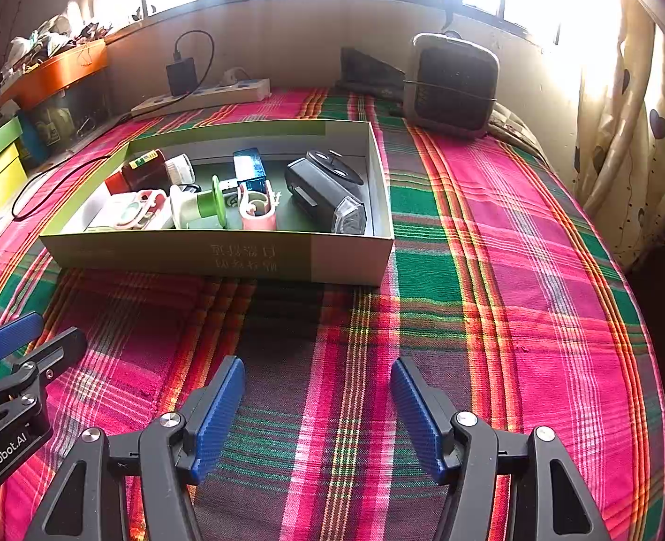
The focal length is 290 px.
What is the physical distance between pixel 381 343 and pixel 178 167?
0.627ft

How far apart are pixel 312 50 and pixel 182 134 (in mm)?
341

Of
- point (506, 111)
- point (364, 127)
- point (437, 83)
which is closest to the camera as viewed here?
point (364, 127)

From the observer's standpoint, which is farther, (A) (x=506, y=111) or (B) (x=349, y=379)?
(A) (x=506, y=111)

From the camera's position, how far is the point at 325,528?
0.08 metres

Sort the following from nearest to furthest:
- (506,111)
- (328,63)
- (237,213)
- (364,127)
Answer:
1. (237,213)
2. (364,127)
3. (506,111)
4. (328,63)

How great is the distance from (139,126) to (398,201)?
1.453 ft

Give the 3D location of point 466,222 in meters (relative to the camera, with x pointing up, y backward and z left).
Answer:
(0.037, -0.197, -0.100)

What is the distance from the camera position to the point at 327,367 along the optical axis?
0.403 ft

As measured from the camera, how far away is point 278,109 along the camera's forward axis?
353mm

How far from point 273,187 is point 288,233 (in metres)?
0.10

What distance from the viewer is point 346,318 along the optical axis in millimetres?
140

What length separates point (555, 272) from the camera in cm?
17.1

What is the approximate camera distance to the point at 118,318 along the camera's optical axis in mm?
130

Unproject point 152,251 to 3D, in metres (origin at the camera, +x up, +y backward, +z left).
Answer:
(0.012, -0.136, 0.098)

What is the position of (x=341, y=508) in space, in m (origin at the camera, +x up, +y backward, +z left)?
(-0.089, -0.082, -0.005)

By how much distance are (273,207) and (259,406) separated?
0.11 meters

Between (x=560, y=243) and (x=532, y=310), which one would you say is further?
(x=560, y=243)

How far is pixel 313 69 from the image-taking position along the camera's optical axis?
0.43m

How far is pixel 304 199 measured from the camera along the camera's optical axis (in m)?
0.17

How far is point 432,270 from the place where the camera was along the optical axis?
0.535 feet

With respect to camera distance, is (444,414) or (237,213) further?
(237,213)

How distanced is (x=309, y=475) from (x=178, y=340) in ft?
0.29
